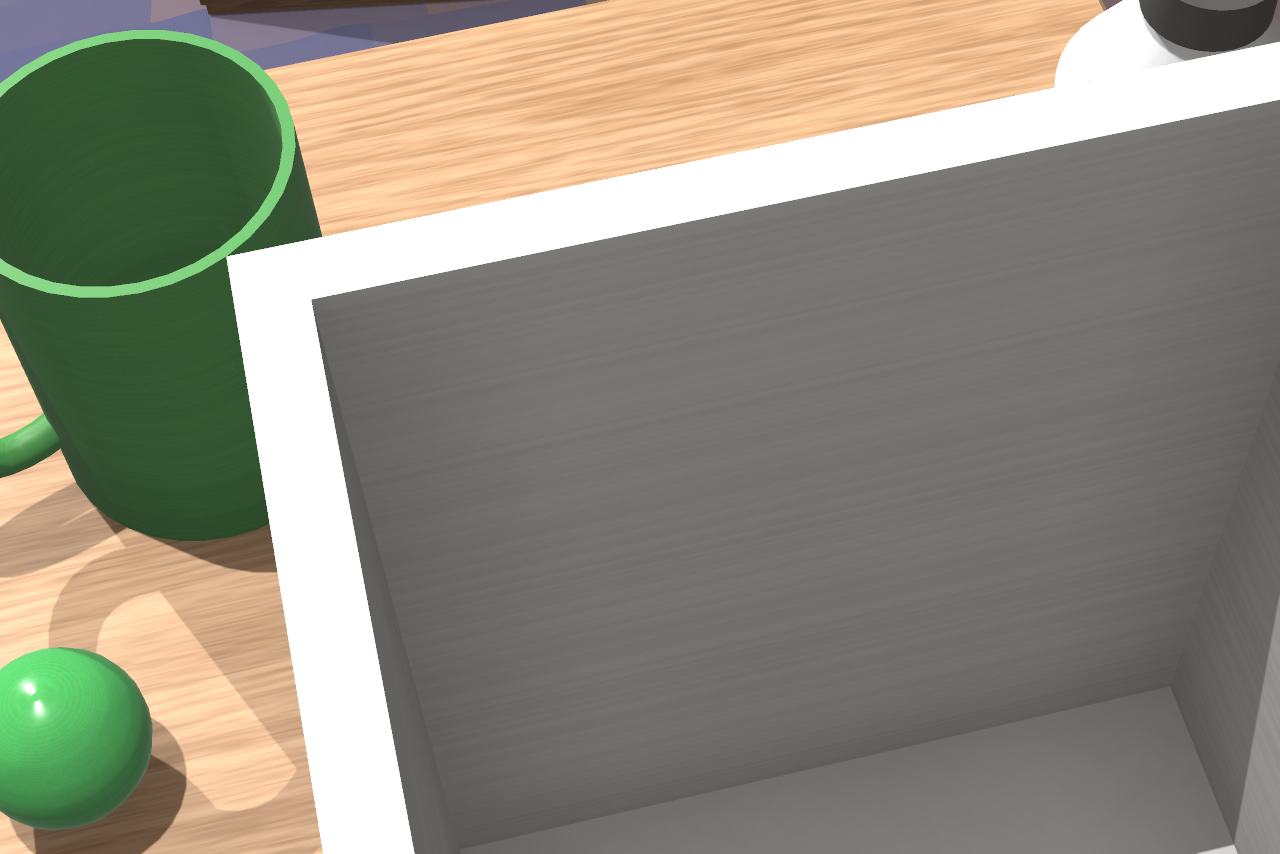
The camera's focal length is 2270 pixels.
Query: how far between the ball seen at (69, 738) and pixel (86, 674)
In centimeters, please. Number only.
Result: 1.6
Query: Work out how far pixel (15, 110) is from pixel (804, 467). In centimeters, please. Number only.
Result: 22.9
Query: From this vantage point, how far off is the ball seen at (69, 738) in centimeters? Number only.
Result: 51.7
